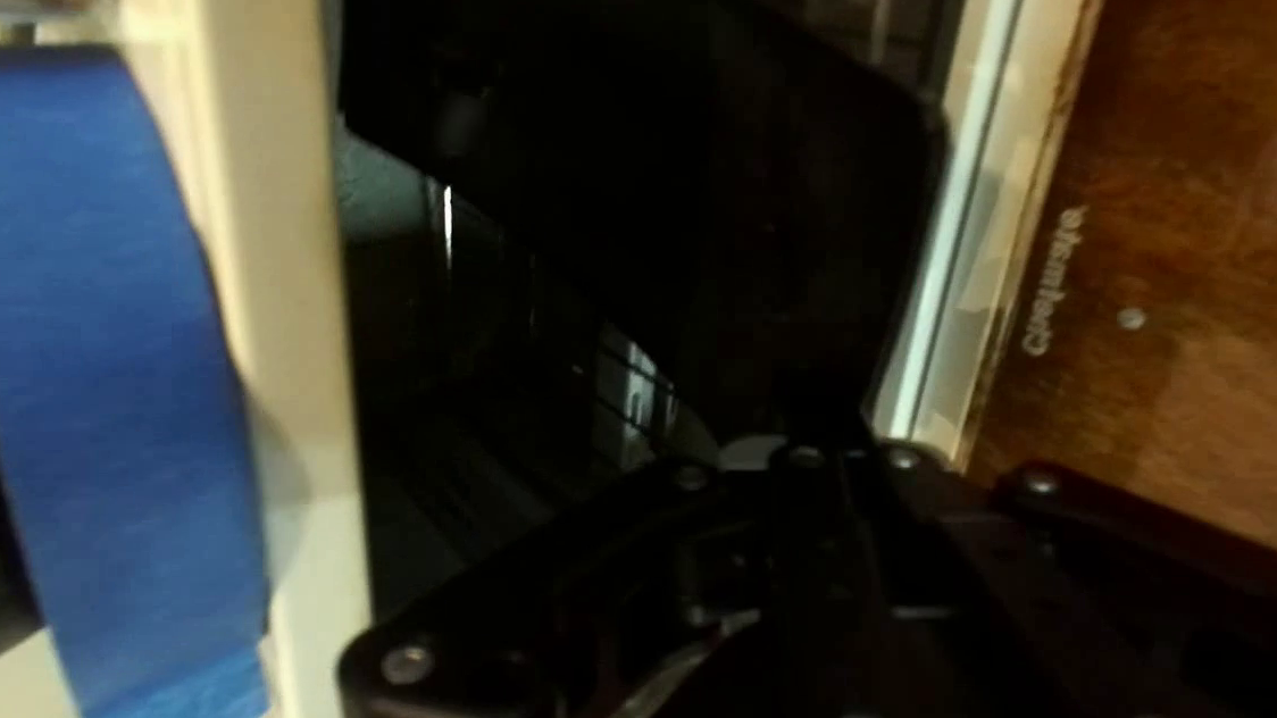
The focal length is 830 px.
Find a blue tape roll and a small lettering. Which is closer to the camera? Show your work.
Blue tape roll: pixel (134, 377), depth ≈ 10.4 cm
Small lettering: pixel (1052, 286), depth ≈ 20.2 cm
Depths: 10.4 < 20.2
Closer to the camera: blue tape roll
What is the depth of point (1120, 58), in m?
0.202
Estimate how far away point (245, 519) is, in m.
0.116
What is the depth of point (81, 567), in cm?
10.6
